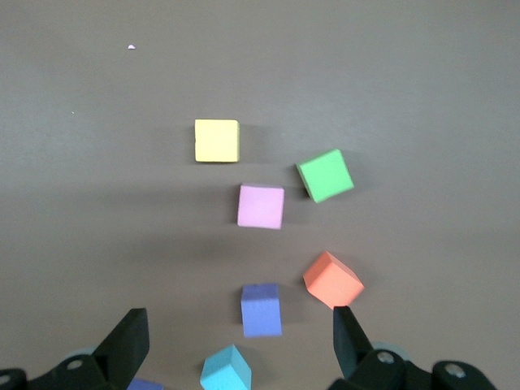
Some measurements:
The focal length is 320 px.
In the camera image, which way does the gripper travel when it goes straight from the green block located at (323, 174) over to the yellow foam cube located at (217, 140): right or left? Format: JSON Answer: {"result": "left"}
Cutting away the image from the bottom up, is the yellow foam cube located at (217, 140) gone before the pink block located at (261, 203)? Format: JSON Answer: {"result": "no"}
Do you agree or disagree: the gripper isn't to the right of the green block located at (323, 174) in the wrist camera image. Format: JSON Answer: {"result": "agree"}
